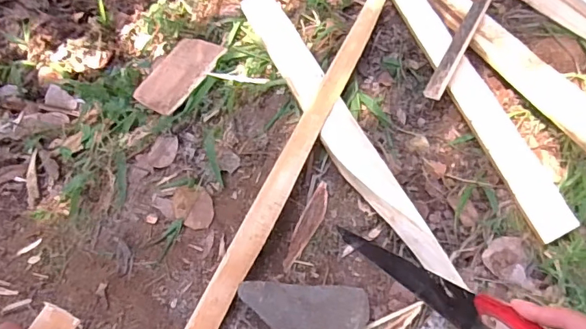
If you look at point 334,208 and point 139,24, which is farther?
point 139,24

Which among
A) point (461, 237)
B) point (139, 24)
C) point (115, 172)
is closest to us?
point (461, 237)

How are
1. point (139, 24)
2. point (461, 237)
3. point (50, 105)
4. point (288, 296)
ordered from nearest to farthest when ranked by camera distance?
point (288, 296) < point (461, 237) < point (50, 105) < point (139, 24)

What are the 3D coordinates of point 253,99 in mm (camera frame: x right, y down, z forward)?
(-72, -123, 896)

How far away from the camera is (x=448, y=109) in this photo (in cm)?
80.1

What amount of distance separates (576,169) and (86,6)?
1592 millimetres

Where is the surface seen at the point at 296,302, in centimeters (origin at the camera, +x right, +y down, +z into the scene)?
(0.7, 18.5, 64.7)

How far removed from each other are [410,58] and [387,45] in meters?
0.05

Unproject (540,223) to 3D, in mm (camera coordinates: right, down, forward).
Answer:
(374, 89, 689)

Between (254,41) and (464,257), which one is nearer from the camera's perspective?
(464,257)

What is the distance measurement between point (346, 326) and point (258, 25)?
1.885 ft

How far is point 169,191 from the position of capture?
838 millimetres

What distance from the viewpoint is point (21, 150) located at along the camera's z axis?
1084 mm

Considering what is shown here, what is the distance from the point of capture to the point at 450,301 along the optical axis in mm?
507

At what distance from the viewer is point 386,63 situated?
834 mm

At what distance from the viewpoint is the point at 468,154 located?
76.6 cm

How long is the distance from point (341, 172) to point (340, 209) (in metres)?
0.06

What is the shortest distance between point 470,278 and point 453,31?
1.394 ft

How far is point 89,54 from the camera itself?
1.40 meters

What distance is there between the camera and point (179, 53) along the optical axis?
3.472 feet

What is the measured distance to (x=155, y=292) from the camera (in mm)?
730

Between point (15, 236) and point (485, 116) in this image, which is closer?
point (485, 116)

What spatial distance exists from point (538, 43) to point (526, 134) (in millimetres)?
171
